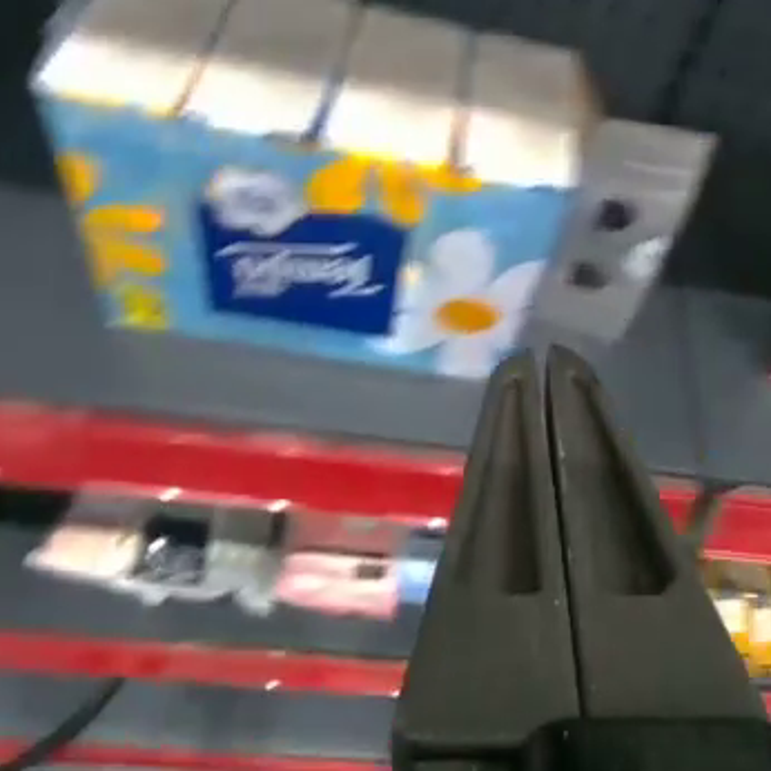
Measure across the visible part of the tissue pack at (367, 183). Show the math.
Physical size ≈ 20.1 cm
Opposite edges: (52, 136), (565, 213)
Size in pixels = sqrt((565 - 52)^2 + (213 - 136)^2) = 519 px
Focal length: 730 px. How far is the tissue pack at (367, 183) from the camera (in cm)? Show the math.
Depth = focal length * physical size / size in pixels = 730 * 20.1 / 519 = 28.3 cm
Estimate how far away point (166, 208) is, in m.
0.300
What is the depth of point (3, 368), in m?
0.340
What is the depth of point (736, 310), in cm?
48.7
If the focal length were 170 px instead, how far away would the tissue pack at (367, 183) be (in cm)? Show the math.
Depth = focal length * physical size / size in pixels = 170 * 20.1 / 519 = 6.6 cm
